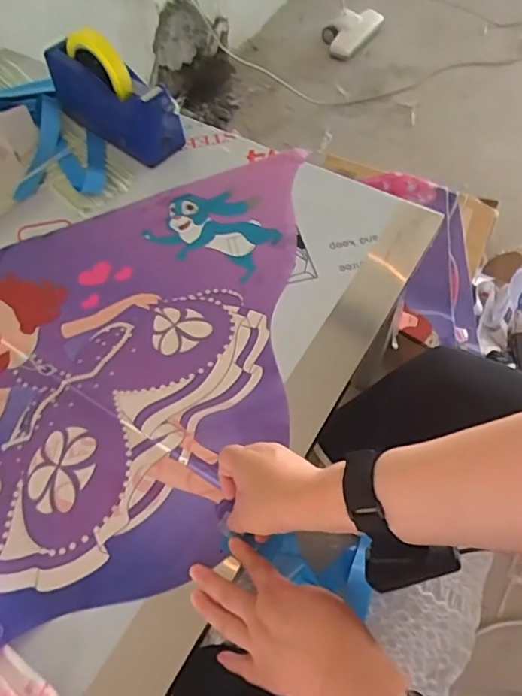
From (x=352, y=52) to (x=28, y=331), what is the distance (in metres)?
1.341

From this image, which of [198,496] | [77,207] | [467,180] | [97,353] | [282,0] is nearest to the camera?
[198,496]

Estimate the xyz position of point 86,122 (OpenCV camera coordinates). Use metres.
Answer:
(-0.252, -0.327, 0.787)

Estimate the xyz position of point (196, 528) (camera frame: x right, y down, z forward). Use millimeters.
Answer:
(-60, 168, 506)

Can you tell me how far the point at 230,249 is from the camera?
2.236 ft

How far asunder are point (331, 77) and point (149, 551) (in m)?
1.411

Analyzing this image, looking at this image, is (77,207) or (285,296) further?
(77,207)

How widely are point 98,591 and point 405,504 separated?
0.950ft

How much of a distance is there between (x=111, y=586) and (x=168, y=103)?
57.6 centimetres

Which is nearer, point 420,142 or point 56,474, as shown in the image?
point 56,474

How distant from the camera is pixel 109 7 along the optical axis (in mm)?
1124

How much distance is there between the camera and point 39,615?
468mm

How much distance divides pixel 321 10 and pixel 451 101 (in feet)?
1.608

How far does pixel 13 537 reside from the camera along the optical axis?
1.661ft

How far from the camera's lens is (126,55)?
1217 mm

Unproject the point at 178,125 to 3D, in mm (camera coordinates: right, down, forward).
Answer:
(-112, -302, 737)

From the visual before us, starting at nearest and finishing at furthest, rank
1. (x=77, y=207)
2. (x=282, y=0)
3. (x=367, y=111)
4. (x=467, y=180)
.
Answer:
1. (x=77, y=207)
2. (x=467, y=180)
3. (x=367, y=111)
4. (x=282, y=0)

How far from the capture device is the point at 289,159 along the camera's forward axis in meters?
0.755

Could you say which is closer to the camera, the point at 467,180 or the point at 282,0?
the point at 467,180

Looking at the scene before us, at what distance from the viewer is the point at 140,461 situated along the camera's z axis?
1.779ft

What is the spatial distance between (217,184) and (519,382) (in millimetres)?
448

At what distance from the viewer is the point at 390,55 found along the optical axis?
1.565 m

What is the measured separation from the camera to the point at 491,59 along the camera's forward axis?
1544 mm
